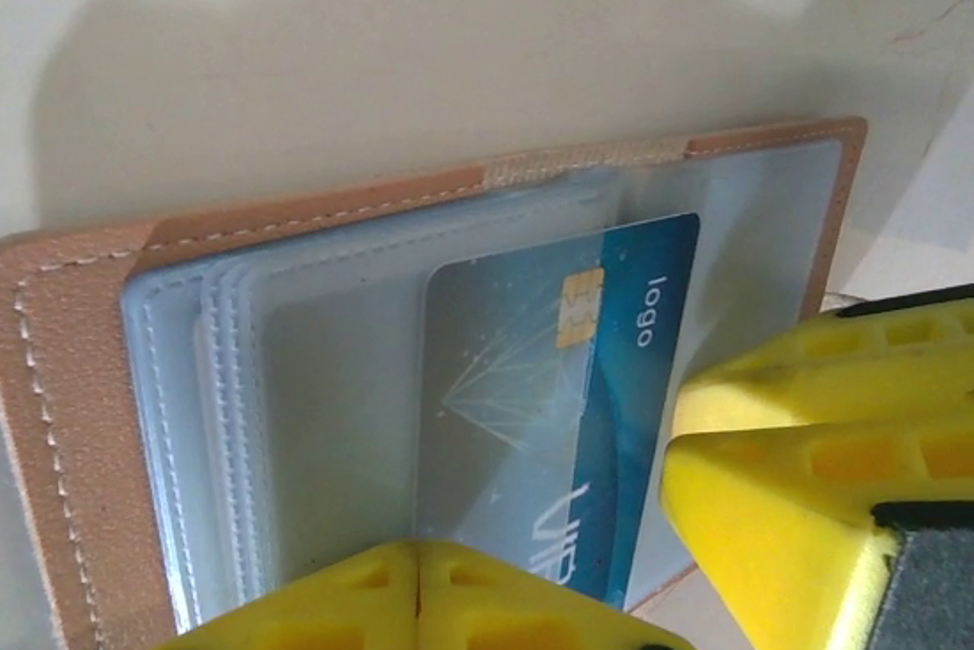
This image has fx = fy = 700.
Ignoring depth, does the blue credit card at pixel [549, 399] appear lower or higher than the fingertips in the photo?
Higher.

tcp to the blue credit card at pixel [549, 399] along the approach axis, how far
21mm.

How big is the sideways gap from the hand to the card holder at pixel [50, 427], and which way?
Left 37mm.

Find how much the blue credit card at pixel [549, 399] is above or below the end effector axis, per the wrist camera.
Up 15mm.

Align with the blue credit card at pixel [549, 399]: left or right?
Right.

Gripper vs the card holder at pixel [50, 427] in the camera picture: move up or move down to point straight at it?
Up.

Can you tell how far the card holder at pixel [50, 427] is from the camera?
69mm.

